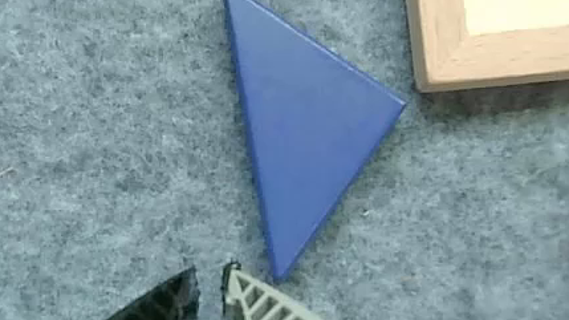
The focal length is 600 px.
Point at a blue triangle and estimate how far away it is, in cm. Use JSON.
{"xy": [317, 113], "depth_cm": 12.6}
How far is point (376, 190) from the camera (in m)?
0.133
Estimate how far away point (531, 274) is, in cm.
13.0
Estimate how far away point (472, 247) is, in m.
0.131
